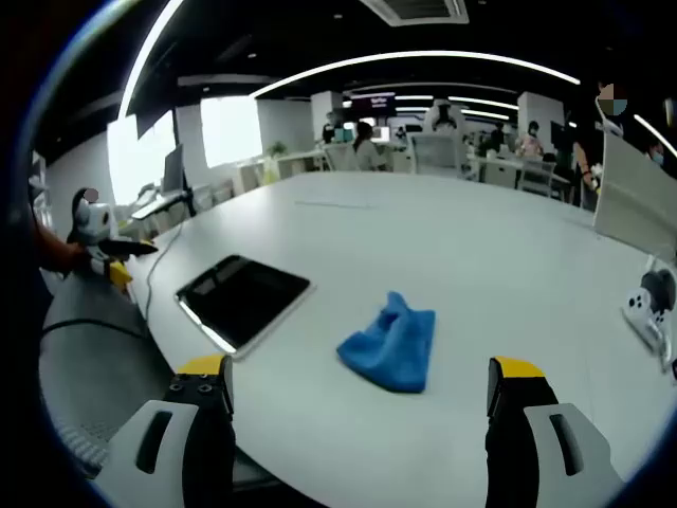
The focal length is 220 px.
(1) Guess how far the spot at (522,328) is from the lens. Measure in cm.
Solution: 21.0
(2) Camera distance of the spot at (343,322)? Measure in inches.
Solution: 10.2
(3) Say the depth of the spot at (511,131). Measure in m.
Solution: 3.389
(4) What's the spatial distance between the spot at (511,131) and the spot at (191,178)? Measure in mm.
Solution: 7152
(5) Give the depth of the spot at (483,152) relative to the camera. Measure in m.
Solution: 2.504
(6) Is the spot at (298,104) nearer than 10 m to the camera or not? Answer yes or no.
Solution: Yes.
